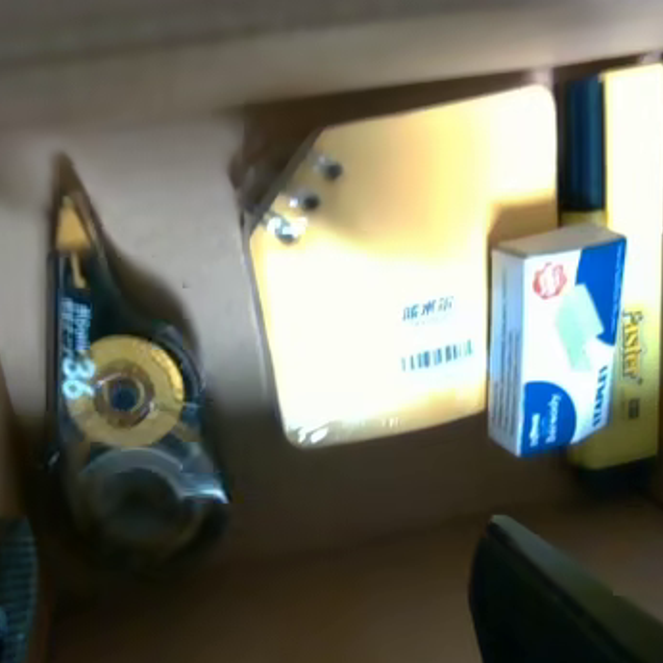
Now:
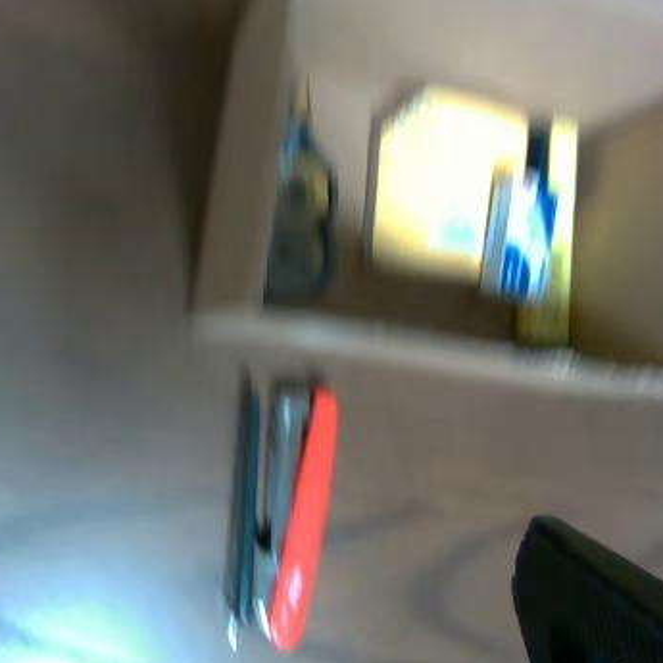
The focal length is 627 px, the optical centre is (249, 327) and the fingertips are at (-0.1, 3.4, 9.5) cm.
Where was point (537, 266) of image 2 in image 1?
[587, 395]
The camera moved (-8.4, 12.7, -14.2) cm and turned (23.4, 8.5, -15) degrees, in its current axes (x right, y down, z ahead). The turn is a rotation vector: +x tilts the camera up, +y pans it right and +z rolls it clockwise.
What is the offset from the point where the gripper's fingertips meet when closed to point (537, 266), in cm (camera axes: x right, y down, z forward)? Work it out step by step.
Match in image 1: (587, 395)
Lens distortion: small
Without the rotation = (587, 395) rotated by (-23.4, -8.5, 15) degrees = (453, 753)
Shift in y = 753 - 266 = 487 px
Pixels from centre = 753 - 327 = 426 px
Depth = (focal length * move down - pixels from centre * move ahead) / shift = (627 * 12.7 - 426 * (-14.2)) / 487 = (7962.9 - (-6049.2)) / 487 = 14012.1 / 487 = 28.8 cm
Right of the camera = (x - centre x) * depth / focal length = (537 - 249) * 28.8 / 627 = 13.2 cm
Down from the camera = (y - centre y) * depth / focal length = (266 - 327) * 28.8 / 627 = -2.8 cm
Offset = (right, down, depth) - fingertips = (13.2, -2.8, 28.8) - (-0.1, 3.4, 9.5) = (13.3, -6.2, 19.3) cm
Would the fingertips close on that exact spot? no
